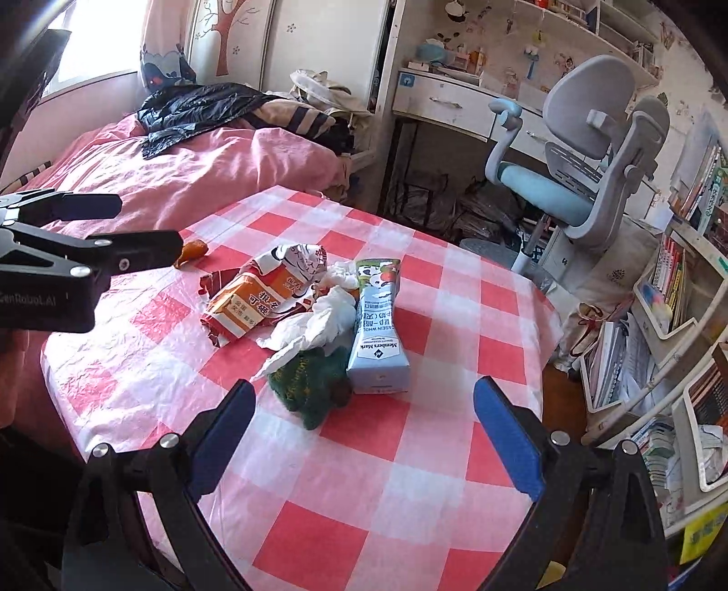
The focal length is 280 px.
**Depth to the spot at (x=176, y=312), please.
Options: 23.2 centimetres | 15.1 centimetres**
23.2 centimetres

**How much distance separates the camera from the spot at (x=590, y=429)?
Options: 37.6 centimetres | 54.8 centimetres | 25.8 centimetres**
54.8 centimetres

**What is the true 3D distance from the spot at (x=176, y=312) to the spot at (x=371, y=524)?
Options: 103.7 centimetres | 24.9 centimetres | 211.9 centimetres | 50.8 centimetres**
24.9 centimetres

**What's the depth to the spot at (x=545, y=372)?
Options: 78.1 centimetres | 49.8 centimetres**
78.1 centimetres

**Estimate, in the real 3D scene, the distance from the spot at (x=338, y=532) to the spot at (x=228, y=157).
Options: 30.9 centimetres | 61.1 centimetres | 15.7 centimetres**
61.1 centimetres

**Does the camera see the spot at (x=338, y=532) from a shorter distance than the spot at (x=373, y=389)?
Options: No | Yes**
Yes

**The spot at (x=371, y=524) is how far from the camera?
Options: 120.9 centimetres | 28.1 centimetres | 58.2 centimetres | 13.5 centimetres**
13.5 centimetres

